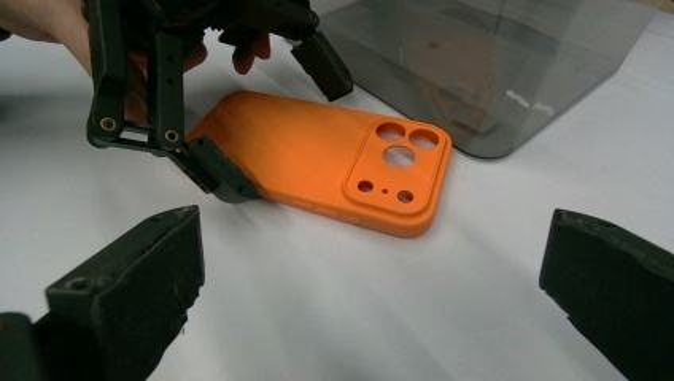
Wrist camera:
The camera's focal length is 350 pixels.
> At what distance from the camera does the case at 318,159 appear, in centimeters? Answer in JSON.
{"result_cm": 19.0}
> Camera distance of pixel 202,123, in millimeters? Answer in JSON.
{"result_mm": 217}
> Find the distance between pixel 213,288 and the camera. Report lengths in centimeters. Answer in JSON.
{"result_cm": 15.8}
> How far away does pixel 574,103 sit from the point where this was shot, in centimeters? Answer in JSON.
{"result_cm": 22.4}
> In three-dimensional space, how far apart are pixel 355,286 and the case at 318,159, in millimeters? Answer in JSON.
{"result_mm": 72}
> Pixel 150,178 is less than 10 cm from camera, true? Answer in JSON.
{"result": false}
